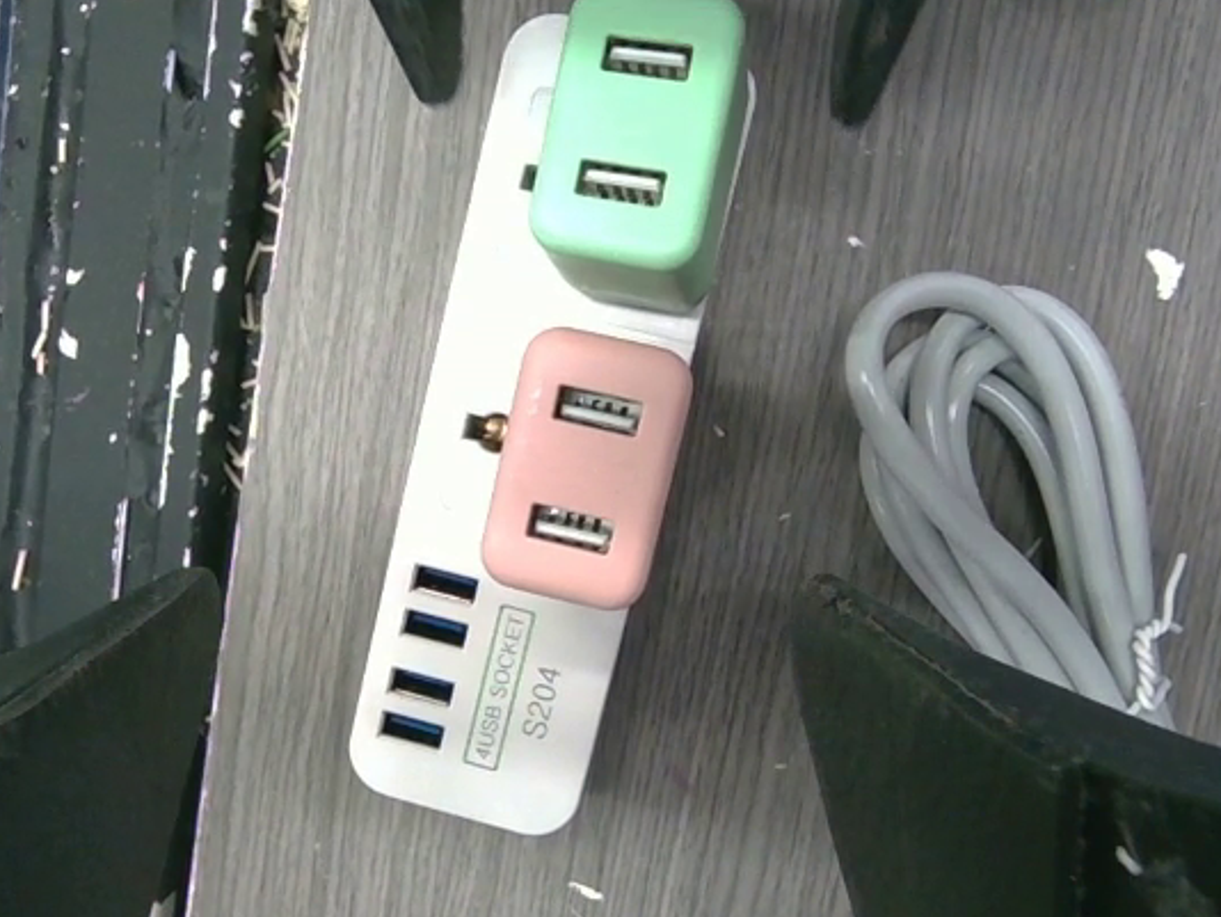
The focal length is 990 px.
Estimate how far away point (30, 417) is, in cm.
23.8
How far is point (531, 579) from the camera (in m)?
0.15
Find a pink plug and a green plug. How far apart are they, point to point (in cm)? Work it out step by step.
Pink plug: at (588, 465), depth ≈ 14.6 cm
Green plug: at (634, 133), depth ≈ 14.0 cm
Difference across the image ≈ 4.7 cm
Depth difference = 14.6 − 14.0 = 0.6 cm
Straight-line distance = √(difference across the image² + depth difference²) = √(4.7² + 0.6²) = 4.7 cm
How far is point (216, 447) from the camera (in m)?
0.24
